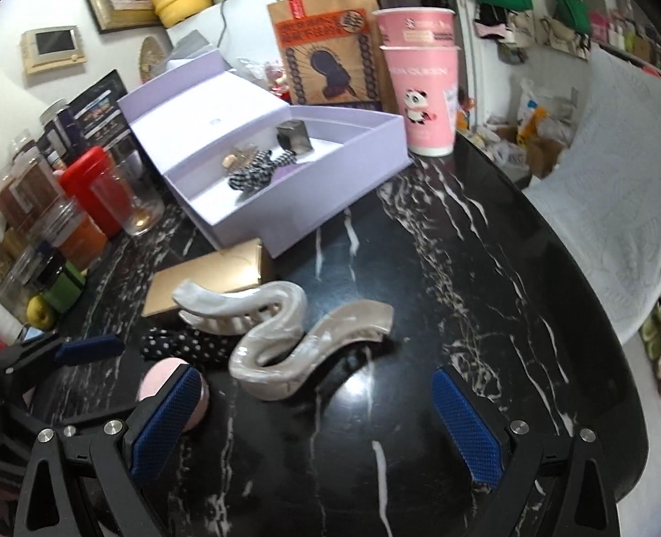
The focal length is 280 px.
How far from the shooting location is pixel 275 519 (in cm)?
10.1

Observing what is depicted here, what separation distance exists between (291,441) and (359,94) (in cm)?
40.3

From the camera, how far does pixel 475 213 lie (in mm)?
221

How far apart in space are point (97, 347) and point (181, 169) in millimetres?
269

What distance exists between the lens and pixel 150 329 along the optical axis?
8.37 inches

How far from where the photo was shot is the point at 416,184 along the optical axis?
0.266m

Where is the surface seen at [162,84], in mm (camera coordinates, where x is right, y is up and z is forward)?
(-309, 355, 377)

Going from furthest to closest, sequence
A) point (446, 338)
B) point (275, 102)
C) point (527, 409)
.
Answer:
point (275, 102) → point (446, 338) → point (527, 409)

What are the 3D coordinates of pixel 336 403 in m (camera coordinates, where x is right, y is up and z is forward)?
(0.004, -0.075, 0.144)

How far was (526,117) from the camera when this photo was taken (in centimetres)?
136.2

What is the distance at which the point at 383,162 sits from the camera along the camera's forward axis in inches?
10.52

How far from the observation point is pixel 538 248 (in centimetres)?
18.1

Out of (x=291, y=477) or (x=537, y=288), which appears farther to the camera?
(x=537, y=288)

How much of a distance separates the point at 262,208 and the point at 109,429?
178 millimetres

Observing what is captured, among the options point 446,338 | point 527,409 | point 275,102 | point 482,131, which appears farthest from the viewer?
point 482,131

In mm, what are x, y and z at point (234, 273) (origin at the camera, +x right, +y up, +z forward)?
(-62, -3, 176)

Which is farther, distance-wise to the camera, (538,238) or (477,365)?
(538,238)

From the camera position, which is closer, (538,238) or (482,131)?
(538,238)

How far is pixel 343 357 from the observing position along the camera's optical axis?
16.2cm

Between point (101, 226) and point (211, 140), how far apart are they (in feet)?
0.773

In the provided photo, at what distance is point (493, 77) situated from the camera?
1375 millimetres

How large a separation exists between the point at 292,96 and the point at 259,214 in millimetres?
286

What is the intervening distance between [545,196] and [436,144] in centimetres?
52.2
